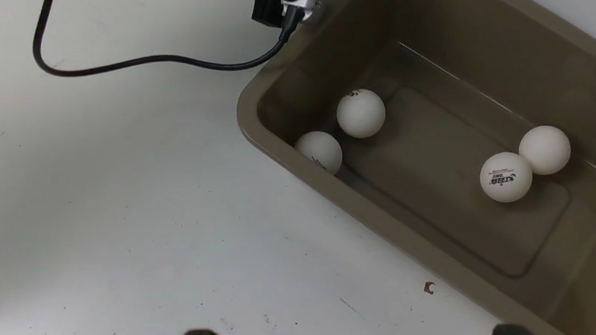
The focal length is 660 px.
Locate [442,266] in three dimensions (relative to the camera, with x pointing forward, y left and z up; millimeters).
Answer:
(424, -94, -64)

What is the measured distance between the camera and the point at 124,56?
59.3 cm

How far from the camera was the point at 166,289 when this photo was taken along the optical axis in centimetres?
50.0

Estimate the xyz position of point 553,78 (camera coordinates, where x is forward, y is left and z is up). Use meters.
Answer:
(0.533, -0.206, 0.072)

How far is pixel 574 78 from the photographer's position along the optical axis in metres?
0.52

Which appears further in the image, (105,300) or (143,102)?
(143,102)

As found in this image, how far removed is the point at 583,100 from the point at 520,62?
0.06 metres

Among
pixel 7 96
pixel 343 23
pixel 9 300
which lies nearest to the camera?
pixel 9 300

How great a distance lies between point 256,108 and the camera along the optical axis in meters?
0.47

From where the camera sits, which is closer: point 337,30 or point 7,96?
point 337,30

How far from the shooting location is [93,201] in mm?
530

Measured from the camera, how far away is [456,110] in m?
0.58

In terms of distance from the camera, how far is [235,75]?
1.937ft

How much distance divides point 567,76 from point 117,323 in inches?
15.47

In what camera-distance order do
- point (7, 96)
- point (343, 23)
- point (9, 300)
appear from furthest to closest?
point (7, 96), point (343, 23), point (9, 300)

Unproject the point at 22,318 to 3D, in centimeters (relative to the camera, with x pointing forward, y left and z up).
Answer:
(48.6, 19.7, -10.9)

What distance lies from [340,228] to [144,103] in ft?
0.65

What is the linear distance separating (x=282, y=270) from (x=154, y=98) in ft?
0.61

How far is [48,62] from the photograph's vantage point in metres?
0.59

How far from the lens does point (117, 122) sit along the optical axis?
1.848 ft

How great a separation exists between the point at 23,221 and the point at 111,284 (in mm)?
86

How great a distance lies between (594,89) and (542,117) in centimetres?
6.1

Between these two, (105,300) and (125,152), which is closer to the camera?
(105,300)
